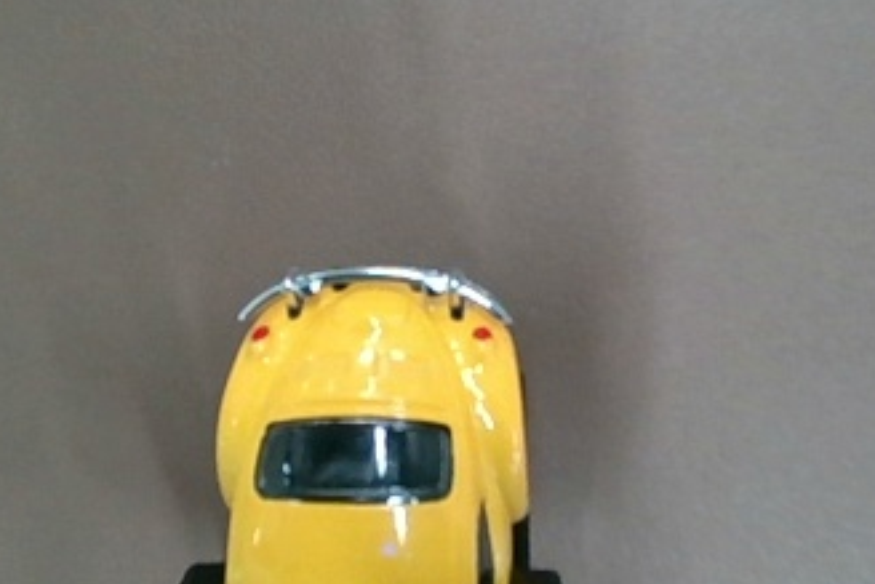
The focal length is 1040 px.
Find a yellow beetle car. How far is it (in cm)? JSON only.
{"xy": [372, 470], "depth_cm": 13.6}
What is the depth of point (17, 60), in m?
0.17
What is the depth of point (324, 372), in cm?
14.0
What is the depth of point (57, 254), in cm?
17.7
